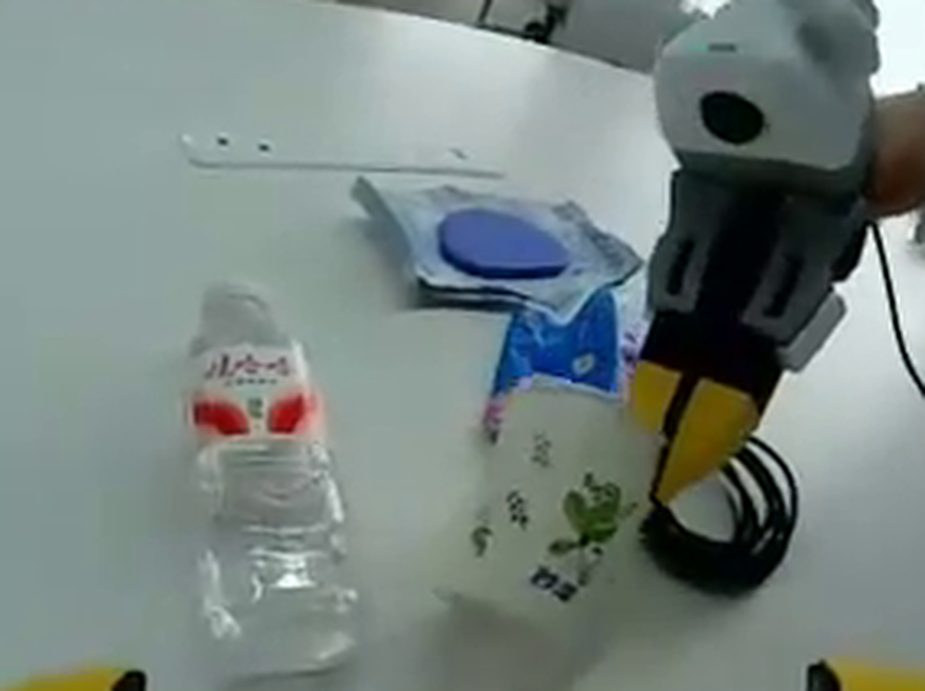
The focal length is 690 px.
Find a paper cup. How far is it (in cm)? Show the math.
Pixel: (572, 462)
Edge pixels: (517, 618), (600, 393)
Span in pixels = √((600 - 517)² + (618 - 393)²) = 240 px
Physical span ≈ 8.1 cm
Distance from the camera = focal length · physical span / span in pixels = 690 · 8.1 / 240 = 23.3 cm
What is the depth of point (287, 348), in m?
0.265
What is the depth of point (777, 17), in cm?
19.4
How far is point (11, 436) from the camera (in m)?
0.238
